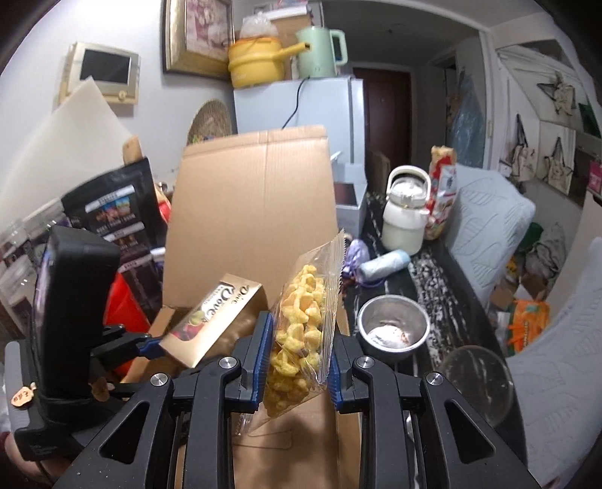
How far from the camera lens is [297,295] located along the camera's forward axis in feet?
0.363

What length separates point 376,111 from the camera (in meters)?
2.930

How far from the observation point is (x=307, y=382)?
9.4cm

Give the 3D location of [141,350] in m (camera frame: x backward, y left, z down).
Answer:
(-0.143, 0.123, 0.075)

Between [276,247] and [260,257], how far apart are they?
23 millimetres

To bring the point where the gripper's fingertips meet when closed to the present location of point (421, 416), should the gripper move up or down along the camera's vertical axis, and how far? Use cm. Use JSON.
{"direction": "down", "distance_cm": 1.7}

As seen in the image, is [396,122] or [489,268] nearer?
[489,268]

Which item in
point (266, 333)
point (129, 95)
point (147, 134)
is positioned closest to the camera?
point (266, 333)

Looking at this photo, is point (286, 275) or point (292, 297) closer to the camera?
point (292, 297)

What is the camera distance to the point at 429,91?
2.173 metres

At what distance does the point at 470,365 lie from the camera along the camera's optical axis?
0.509 ft

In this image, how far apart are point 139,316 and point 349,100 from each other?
0.906 metres

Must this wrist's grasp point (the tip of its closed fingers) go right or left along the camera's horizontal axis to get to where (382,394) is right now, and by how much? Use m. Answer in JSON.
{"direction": "right", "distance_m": 0.026}

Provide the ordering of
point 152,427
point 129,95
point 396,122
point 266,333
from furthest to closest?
point 396,122, point 129,95, point 266,333, point 152,427

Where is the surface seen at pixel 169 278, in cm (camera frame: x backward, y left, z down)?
(-27.8, 17.2, 3.0)

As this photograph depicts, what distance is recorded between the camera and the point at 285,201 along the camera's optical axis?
11.31 inches

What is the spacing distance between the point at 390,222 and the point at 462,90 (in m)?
2.024

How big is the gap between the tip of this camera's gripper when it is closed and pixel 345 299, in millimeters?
276

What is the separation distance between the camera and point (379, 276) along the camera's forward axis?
0.415m

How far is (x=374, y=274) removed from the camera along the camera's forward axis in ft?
1.334

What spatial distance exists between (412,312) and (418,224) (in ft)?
0.709

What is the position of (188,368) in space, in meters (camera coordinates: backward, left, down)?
(-0.145, 0.081, 0.084)

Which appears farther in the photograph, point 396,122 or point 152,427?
point 396,122

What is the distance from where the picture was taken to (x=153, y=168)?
528 mm

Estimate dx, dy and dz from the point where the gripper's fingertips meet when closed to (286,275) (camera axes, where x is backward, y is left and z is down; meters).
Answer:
(-0.142, 0.013, -0.015)

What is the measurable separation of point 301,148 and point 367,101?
3.584m

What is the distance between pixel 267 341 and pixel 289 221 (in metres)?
0.203
